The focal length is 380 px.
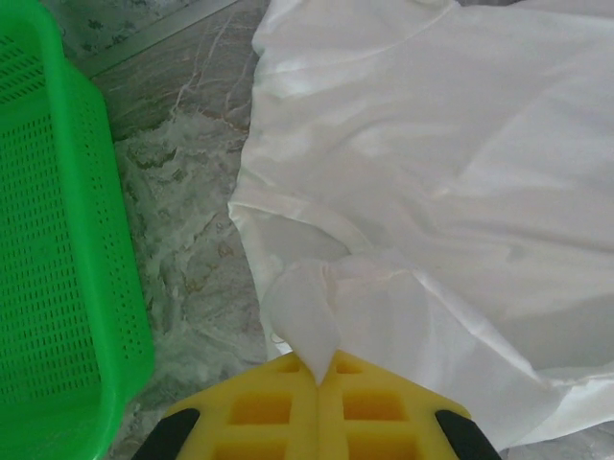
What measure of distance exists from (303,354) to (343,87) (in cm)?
29.2

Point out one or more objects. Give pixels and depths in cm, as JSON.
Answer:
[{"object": "white t-shirt", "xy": [307, 320], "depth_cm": 8.8}]

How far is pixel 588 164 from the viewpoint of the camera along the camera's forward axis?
11.08 inches

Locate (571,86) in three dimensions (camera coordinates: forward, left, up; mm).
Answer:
(290, -202, 112)

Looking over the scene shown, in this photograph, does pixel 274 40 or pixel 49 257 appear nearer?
pixel 274 40

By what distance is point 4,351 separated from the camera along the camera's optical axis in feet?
1.21

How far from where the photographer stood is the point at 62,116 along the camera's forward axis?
26.5cm

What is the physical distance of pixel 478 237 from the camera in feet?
0.96

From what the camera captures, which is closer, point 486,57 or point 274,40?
point 486,57

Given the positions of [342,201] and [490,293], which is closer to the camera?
[490,293]

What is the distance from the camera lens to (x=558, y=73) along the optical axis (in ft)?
0.96

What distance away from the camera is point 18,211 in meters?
0.38

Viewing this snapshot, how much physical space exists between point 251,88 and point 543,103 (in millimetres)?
246

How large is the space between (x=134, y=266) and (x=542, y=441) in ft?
1.16

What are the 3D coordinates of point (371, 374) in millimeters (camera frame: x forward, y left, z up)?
(76, -12, -29)

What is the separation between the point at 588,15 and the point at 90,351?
1.677ft

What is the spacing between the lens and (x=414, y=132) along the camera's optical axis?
31.2 cm

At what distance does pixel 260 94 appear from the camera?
13.35 inches
